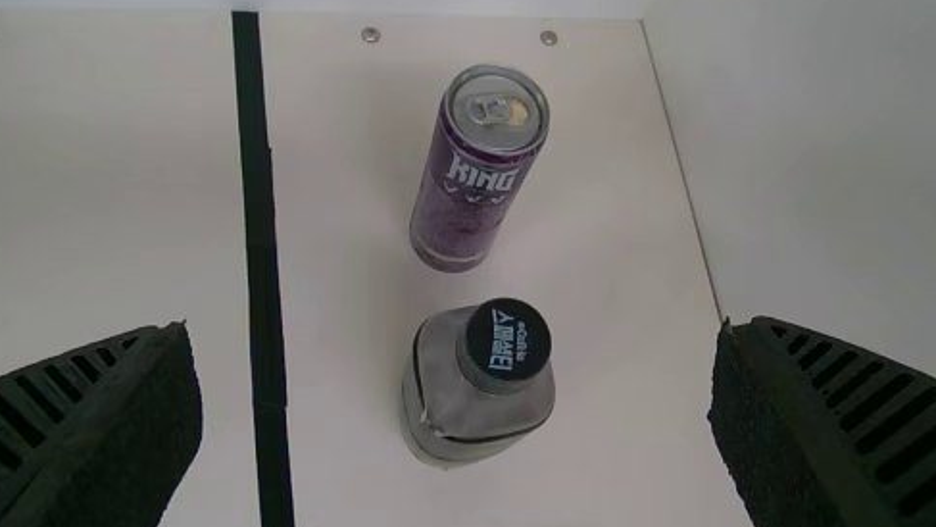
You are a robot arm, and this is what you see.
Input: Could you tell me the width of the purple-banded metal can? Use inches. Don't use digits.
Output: two inches
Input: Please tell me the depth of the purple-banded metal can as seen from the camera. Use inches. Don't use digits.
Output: fifteen inches
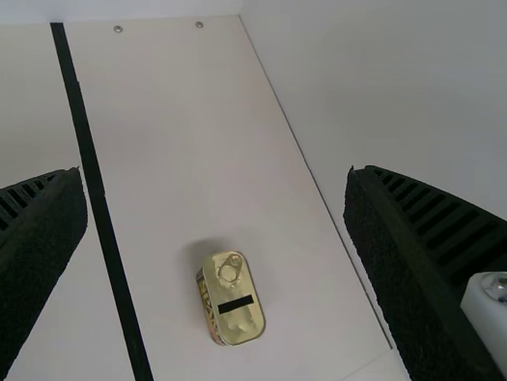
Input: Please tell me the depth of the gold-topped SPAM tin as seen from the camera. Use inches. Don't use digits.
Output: seventeen inches
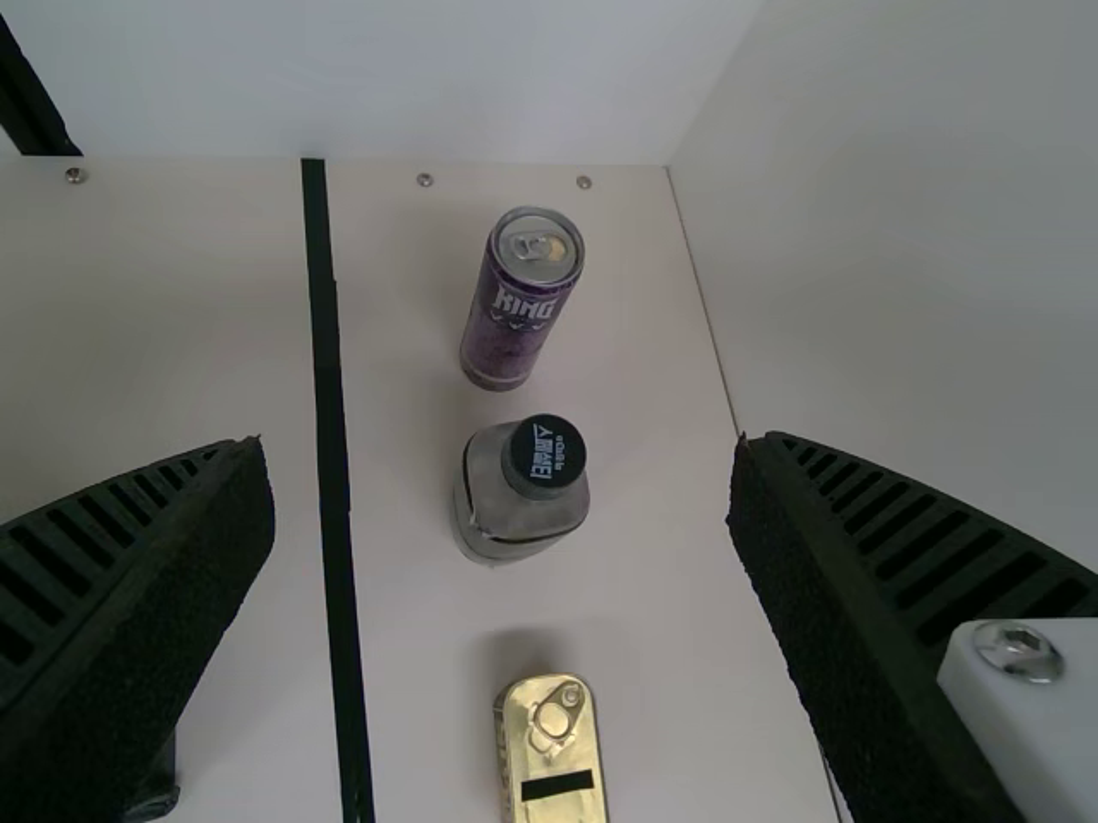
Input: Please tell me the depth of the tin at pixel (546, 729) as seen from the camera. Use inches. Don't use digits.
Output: fifteen inches
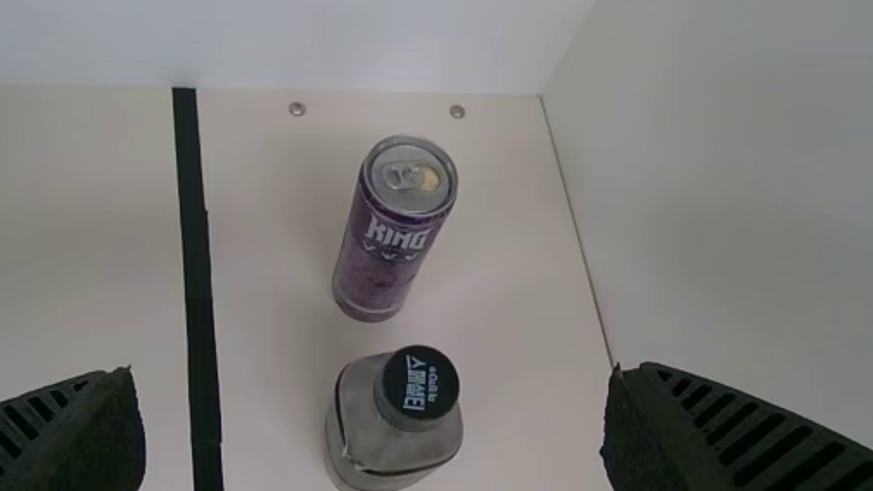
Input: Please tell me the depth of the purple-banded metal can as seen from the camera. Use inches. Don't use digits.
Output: fifteen inches
